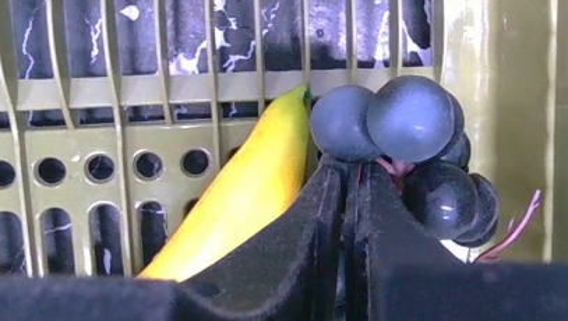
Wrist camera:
Which object, the spot at pixel 528,186 or the spot at pixel 479,243, has more distance to the camera?
(a) the spot at pixel 528,186 (b) the spot at pixel 479,243
a
Which object, the spot at pixel 143,243 or the spot at pixel 564,4, has more distance to the camera?
(a) the spot at pixel 564,4 (b) the spot at pixel 143,243
b
Which object, the spot at pixel 526,246 or the spot at pixel 320,120, has more distance to the camera?
(a) the spot at pixel 320,120 (b) the spot at pixel 526,246
b
What is the Euclidean distance between the spot at pixel 528,186 and the spot at pixel 564,4?
(a) 9.8 centimetres (b) 6.4 centimetres
b
From the camera, how far is the spot at pixel 500,14?
(a) 30.6 centimetres (b) 20.5 centimetres
b
